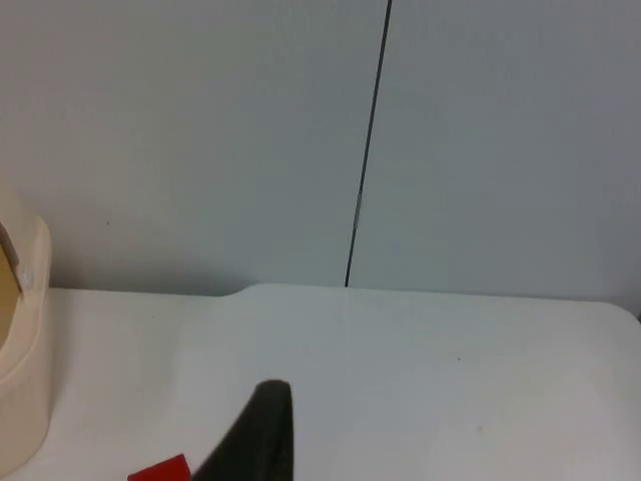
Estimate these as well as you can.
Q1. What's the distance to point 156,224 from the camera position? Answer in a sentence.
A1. I'd say 71.2 cm.

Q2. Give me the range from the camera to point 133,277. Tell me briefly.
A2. 77.3 cm or so.

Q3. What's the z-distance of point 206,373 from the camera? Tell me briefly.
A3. About 66.2 cm from the camera.

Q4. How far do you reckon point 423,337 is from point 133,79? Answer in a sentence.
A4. The distance is about 42.8 cm.

